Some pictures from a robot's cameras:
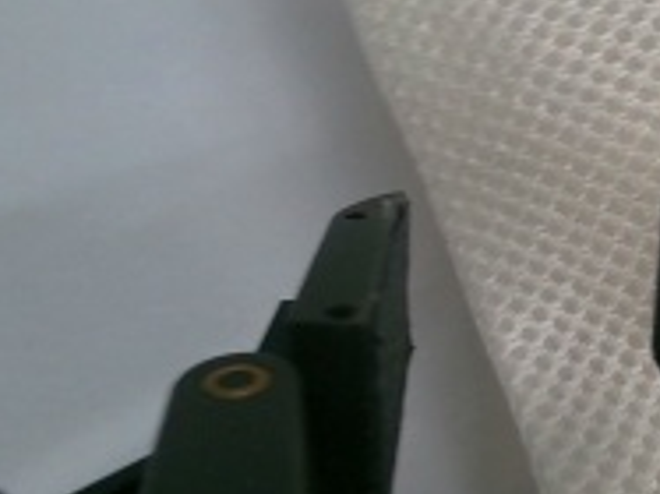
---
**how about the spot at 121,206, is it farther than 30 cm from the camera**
no

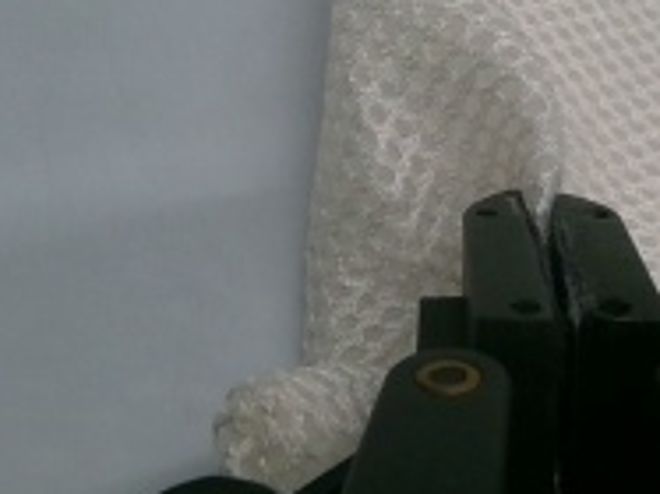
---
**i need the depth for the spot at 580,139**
15.9 cm

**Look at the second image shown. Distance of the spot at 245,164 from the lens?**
15.5 cm

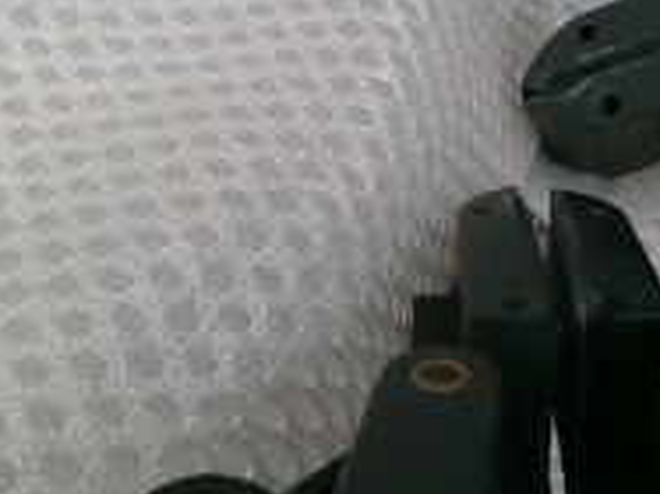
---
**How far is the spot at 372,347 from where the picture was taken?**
9.1 cm

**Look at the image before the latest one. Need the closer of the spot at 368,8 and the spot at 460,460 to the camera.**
the spot at 460,460

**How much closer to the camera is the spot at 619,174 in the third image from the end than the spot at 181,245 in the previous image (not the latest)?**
2.4 cm

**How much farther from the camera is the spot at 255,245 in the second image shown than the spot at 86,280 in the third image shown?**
6.1 cm

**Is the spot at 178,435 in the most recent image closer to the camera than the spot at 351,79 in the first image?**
yes

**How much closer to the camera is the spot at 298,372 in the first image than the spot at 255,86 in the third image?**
2.3 cm

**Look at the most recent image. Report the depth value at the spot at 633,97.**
10.1 cm

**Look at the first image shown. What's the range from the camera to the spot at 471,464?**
15.4 cm

